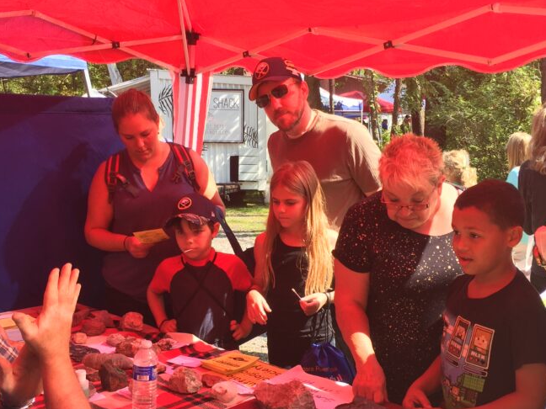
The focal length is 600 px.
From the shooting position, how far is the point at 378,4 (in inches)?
155

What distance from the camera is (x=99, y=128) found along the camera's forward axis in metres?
4.70

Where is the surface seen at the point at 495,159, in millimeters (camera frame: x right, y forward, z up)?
(5301, 14452, 1060)

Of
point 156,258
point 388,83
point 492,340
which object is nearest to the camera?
point 492,340

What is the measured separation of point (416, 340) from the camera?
8.19 feet

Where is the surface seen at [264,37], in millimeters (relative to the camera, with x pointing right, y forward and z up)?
(-67, 4981, 1356)

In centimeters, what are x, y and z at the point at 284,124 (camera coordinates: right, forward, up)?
(7, 385, 51)

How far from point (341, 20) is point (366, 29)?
0.28m

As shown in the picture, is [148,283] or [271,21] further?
[271,21]

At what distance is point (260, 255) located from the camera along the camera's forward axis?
11.2 feet

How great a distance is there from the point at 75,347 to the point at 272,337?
41.5 inches

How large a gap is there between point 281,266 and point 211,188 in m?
0.99

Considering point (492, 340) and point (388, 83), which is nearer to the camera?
point (492, 340)

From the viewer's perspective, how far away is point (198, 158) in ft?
13.6

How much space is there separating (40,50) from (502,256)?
4.66 m

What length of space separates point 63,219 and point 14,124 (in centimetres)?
77

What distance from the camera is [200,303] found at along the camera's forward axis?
345 centimetres

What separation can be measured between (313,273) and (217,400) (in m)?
0.99

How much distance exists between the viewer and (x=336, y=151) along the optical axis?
3839mm

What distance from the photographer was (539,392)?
2.00 m

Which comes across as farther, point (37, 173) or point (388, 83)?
point (388, 83)

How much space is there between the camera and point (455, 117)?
14.8 metres

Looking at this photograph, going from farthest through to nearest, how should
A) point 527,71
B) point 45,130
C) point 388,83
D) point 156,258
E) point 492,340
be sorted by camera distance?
point 388,83 > point 527,71 > point 45,130 > point 156,258 > point 492,340
